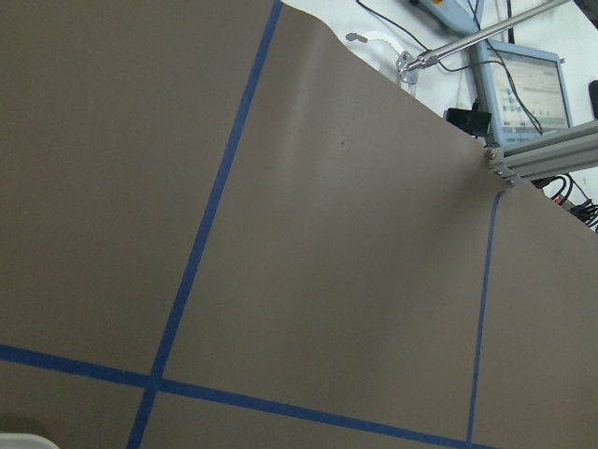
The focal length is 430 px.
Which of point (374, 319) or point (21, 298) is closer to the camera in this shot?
point (21, 298)

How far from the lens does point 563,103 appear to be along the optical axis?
3.098 feet

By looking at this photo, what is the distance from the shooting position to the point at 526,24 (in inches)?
37.81

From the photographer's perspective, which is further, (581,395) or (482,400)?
(581,395)

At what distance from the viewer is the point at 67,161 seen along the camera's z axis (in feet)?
1.082

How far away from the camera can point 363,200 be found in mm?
490

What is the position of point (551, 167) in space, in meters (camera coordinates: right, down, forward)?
(0.337, -0.079, 0.579)

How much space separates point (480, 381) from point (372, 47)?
49.9cm

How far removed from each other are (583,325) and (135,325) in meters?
0.723

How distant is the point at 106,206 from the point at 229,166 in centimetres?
11.4

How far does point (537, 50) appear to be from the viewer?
0.908m

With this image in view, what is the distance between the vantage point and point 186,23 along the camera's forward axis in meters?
0.398

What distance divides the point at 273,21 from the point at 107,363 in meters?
0.359

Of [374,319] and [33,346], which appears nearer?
[33,346]

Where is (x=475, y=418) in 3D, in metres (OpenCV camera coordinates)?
(0.221, 0.241, 0.547)

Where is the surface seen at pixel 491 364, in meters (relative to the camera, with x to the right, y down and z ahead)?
(0.254, 0.182, 0.577)

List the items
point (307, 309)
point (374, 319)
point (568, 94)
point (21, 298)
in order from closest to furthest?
point (21, 298), point (307, 309), point (374, 319), point (568, 94)

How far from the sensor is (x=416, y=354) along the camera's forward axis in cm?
50.4

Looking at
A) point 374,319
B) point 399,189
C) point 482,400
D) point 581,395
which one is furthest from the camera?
point 581,395

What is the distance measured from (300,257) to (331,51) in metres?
0.236

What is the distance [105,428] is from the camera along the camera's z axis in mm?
321

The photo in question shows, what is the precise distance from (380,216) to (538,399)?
1.271ft

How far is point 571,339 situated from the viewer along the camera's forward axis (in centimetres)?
69.8
